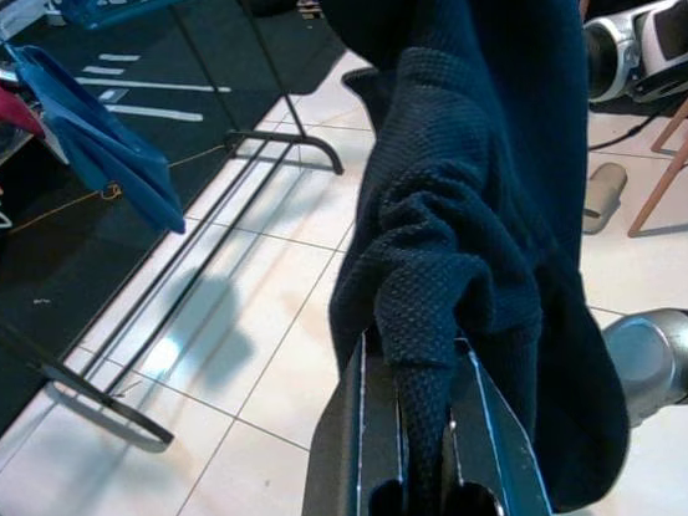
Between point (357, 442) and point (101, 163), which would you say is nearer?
point (357, 442)

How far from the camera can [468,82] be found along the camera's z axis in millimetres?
116

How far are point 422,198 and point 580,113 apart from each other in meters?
0.105

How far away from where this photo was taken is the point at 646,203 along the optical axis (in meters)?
1.163

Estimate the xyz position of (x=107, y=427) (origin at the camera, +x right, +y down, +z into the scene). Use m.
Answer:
(-0.535, 0.384, 1.150)

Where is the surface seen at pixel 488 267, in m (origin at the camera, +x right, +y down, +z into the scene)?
(0.027, 0.002, 0.091)

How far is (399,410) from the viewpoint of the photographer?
0.231 feet

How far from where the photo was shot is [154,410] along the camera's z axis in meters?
1.160

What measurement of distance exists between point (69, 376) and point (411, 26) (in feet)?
3.730

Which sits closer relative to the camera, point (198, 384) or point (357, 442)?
point (357, 442)

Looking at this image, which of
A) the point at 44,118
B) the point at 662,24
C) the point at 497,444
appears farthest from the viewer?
the point at 44,118

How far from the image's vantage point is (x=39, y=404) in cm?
123.4

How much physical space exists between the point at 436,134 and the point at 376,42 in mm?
52

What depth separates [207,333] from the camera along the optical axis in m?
1.273

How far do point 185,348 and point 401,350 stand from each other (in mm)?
1266

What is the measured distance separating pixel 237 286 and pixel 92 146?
52.7cm

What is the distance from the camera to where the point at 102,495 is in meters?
1.051

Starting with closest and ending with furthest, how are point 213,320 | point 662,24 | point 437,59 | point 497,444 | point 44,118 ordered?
point 497,444, point 437,59, point 662,24, point 44,118, point 213,320

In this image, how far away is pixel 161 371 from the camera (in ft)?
4.034

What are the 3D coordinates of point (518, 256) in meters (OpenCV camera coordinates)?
(0.037, 0.000, 0.104)

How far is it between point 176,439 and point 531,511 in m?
1.172

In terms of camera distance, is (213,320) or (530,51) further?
(213,320)

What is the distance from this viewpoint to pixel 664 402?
1.414 feet
